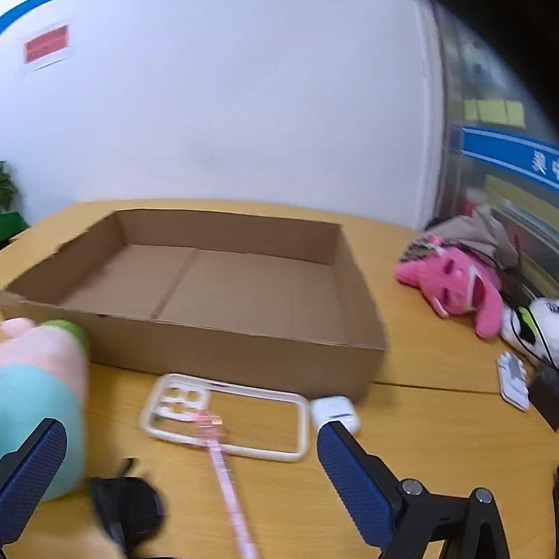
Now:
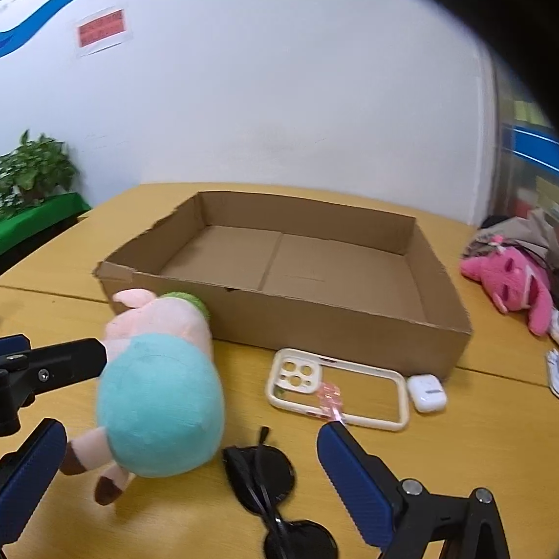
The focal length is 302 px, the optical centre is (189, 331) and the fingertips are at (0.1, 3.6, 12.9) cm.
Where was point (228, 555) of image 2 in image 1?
out of view
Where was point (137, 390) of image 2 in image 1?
out of view
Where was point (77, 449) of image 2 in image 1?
out of view
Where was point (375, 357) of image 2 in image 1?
[274, 379]
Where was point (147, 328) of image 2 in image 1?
[13, 359]
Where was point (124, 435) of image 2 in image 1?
out of view
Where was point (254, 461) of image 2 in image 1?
[114, 494]
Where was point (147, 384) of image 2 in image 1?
out of view
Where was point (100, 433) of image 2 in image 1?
out of view
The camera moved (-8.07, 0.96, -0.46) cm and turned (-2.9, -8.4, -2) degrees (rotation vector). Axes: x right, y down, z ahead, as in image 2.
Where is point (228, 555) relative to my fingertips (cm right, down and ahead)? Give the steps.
Same point in image 1: out of view, so can't triangulate
Depth ≈ 17.6 cm
Right of the camera ≈ 2.9 cm
Down from the camera ≈ 16.5 cm
From the fingertips = (right, down, depth) − fingertips = (2.9, 16.5, 17.6) − (0.1, 3.6, 12.9) = (2.8, 12.9, 4.7) cm
Between the fingers? no
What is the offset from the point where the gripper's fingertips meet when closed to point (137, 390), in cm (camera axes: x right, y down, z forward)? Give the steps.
Same point in image 1: out of view, so can't triangulate
Depth ≈ 19.4 cm
Right of the camera = (x − centre x) × depth / focal length = (137 − 189) × 19.4 / 302 = -3.3 cm
Down from the camera = (y − centre y) × depth / focal length = (390 − 331) × 19.4 / 302 = 3.8 cm
From the fingertips = (right, down, depth) − fingertips = (-3.3, 3.8, 19.4) − (0.1, 3.6, 12.9) = (-3.4, 0.2, 6.5) cm
Between the fingers? no
